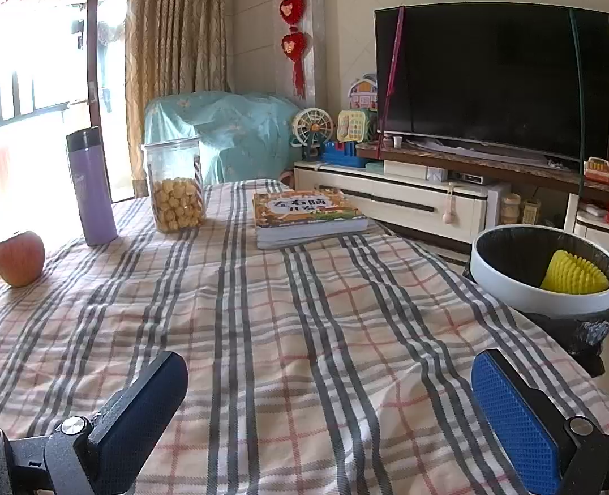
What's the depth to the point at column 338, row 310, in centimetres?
~32.7 cm
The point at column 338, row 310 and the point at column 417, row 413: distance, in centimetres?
~14.1 cm
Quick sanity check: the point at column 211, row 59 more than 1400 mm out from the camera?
yes
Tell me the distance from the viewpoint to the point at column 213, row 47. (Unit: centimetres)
~250.7 cm
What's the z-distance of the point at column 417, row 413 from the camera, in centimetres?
~20.2 cm
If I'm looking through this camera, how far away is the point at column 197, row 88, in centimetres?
~254.7 cm
